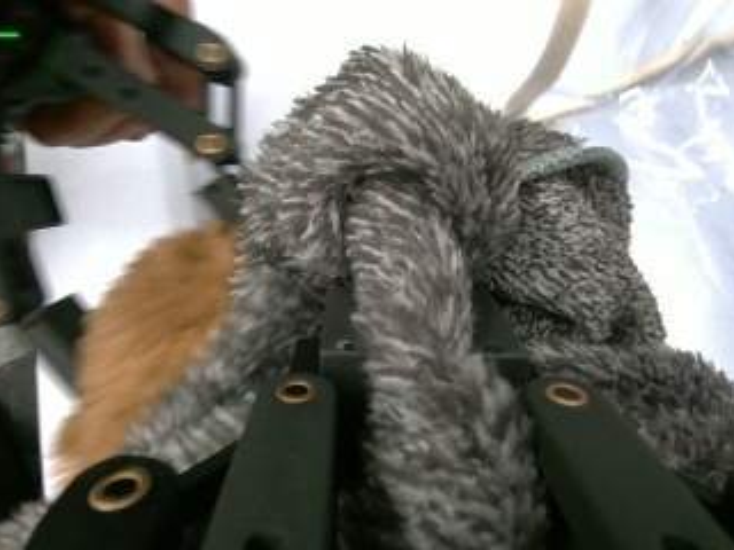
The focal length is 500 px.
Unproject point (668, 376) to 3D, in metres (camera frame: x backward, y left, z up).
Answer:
(-0.090, -0.054, -0.018)

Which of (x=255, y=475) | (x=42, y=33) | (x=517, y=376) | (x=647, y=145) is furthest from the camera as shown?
(x=647, y=145)

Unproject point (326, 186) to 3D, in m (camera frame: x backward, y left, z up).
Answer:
(-0.088, 0.007, 0.016)

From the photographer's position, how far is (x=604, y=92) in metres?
0.259

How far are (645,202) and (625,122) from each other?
47 millimetres

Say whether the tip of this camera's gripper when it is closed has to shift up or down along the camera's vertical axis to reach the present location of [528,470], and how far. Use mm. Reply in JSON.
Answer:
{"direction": "down", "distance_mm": 19}

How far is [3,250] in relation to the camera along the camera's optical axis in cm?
13.5

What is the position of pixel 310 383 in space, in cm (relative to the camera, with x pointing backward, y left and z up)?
(-7.3, 0.8, -1.6)

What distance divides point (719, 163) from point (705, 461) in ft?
0.660

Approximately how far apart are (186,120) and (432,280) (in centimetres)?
8.8

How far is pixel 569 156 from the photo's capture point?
10.2 centimetres

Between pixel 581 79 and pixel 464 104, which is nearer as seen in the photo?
pixel 464 104

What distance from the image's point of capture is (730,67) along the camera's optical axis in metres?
0.251

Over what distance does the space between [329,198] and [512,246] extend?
40 mm

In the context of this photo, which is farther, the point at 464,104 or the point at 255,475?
the point at 464,104

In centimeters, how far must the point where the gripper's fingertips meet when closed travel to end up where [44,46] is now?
11.2

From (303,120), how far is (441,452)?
6.4 centimetres

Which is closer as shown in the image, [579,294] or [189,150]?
[579,294]

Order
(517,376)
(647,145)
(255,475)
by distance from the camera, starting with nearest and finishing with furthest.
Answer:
(255,475) → (517,376) → (647,145)

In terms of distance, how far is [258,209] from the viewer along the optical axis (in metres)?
0.104

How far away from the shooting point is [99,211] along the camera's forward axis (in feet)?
0.968

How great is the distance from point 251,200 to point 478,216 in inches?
1.94

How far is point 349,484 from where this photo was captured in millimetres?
74

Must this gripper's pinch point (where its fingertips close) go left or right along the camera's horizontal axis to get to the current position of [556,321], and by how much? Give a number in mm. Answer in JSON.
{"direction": "right", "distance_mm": 32}

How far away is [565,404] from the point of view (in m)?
0.069

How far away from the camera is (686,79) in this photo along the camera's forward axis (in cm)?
25.4

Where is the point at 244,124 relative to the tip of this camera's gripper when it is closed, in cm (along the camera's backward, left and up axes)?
(-18.7, 8.0, 9.8)
